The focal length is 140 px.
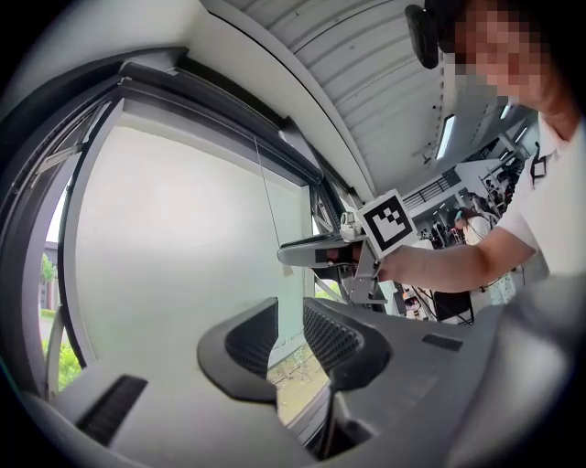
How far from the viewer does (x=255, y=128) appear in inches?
13.96

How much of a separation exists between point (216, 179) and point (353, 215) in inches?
15.34

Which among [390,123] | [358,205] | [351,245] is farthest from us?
[358,205]

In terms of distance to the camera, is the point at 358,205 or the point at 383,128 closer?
the point at 383,128

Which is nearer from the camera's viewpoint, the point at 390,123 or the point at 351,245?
the point at 351,245

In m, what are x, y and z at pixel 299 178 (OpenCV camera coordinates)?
(0.041, -0.256, 0.631)

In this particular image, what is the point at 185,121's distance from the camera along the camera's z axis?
0.256m

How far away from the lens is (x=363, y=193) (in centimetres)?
263.1

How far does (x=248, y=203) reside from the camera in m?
0.463

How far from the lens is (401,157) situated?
6.845 feet

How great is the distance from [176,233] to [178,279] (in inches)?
4.38

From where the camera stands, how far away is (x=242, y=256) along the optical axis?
42.2cm

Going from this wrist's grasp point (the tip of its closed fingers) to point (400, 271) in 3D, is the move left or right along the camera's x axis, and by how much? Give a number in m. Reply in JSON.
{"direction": "right", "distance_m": 0.158}

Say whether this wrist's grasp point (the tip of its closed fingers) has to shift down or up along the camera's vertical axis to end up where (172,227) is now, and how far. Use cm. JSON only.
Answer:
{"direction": "up", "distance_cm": 6.6}

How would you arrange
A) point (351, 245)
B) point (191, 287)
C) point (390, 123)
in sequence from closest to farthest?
point (351, 245) → point (191, 287) → point (390, 123)

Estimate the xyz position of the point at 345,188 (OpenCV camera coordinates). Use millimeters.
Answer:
(924, -744, 2201)

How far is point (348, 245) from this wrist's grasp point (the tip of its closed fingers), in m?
0.103

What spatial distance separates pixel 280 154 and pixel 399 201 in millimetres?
440

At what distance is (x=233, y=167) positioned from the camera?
1.381 feet

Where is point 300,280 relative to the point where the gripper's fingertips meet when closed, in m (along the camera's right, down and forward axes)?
(0.038, 0.175, 0.527)

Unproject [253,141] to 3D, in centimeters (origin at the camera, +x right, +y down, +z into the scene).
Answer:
(-11.6, -28.1, 37.2)

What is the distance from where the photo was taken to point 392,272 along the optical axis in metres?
0.179

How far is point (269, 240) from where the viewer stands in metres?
0.523

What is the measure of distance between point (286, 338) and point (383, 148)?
8.997 ft

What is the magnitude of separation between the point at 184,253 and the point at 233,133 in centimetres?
36.0

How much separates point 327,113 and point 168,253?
156.5 cm
